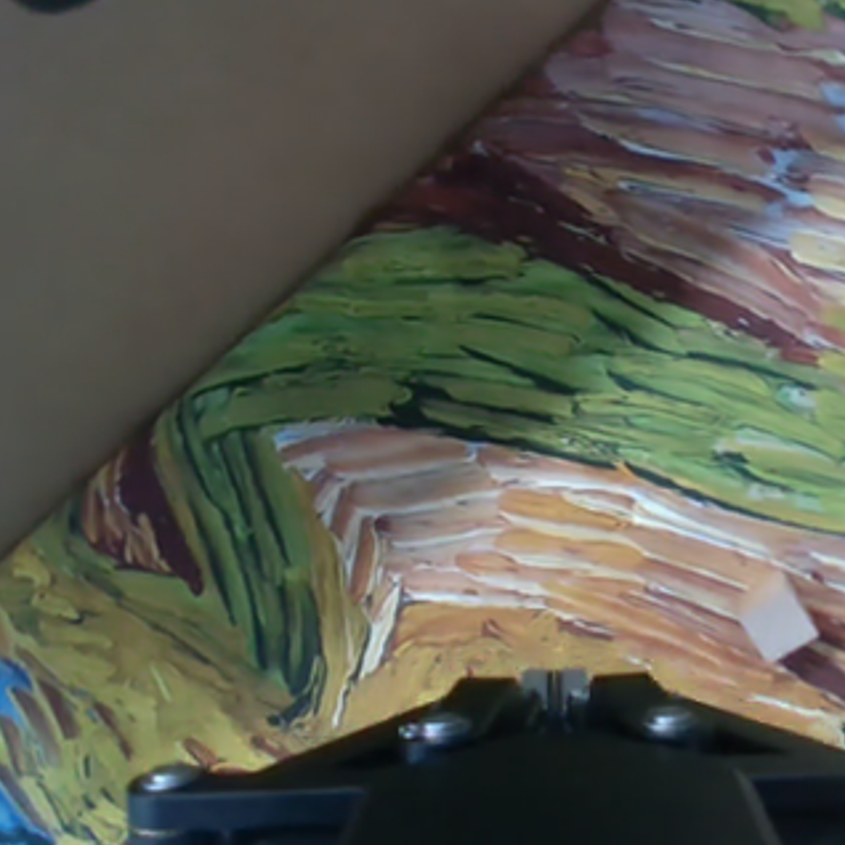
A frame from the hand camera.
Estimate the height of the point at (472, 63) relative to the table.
1.7 cm.
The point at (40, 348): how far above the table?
5.5 cm.
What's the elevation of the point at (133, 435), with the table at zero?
0.0 cm.
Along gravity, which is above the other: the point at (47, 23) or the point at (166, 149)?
The point at (47, 23).
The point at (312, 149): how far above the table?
3.7 cm.
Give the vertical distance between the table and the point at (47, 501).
0.0 cm.
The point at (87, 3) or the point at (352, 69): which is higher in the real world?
The point at (87, 3).
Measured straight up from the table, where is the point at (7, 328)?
7.0 cm.
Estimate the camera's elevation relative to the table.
39.6 cm.
